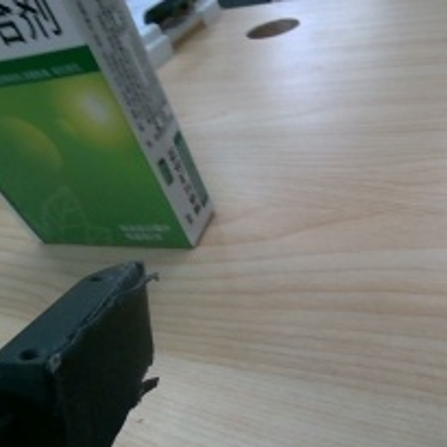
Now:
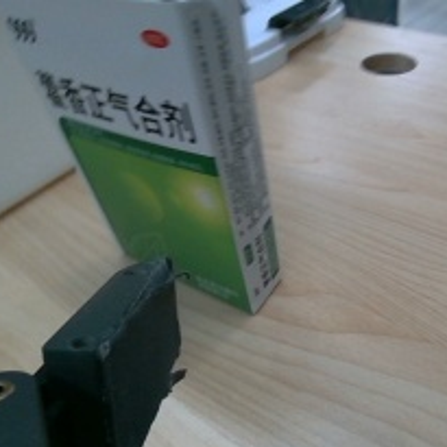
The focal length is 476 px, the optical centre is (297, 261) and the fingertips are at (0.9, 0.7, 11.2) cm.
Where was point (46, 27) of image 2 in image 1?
out of view
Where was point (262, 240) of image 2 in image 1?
[177, 156]
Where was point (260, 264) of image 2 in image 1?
[183, 185]
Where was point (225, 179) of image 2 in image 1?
[110, 74]
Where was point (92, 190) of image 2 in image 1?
out of view
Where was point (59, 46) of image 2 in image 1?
out of view
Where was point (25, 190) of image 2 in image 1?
out of view
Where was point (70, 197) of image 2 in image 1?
out of view
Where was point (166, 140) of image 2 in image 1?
[31, 45]
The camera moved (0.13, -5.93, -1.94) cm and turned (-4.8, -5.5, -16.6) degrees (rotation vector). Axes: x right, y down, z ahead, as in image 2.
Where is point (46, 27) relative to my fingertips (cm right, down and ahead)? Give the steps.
In image 1: out of view, so can't triangulate
Depth: about 16.2 cm
Right of the camera = (x - centre x) * depth / focal length = (46 - 297) * 16.2 / 476 = -8.5 cm
Down from the camera = (y - centre y) * depth / focal length = (27 - 261) * 16.2 / 476 = -8.0 cm
Offset = (right, down, depth) - fingertips = (-8.5, -8.0, 16.2) - (0.9, 0.7, 11.2) = (-9.4, -8.7, 5.0) cm
Between the fingers? no
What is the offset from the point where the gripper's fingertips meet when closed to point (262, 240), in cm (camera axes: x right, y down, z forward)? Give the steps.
In image 1: (177, 156)
Lens distortion: small
Without the rotation = (177, 156) rotated by (4.8, 5.5, 16.6) degrees = (262, 92)
Disparity in y = 92 - 240 = -148 px
Pixels from centre = 92 - 261 = -169 px
Depth = (focal length * move down - pixels from centre * move ahead) / disparity = (476 * (-5.93) - (-169) * (-1.94)) / (-148) = (-2822.68 - 327.86) / (-148) = -3150.54 / (-148) = 21.3 cm
Right of the camera = (x - centre x) * depth / focal length = (262 - 297) * 21.3 / 476 = -1.6 cm
Down from the camera = (y - centre y) * depth / focal length = (240 - 261) * 21.3 / 476 = -0.9 cm
Offset = (right, down, depth) - fingertips = (-1.6, -0.9, 21.3) - (0.9, 0.7, 11.2) = (-2.5, -1.6, 10.1) cm
Between the fingers? no
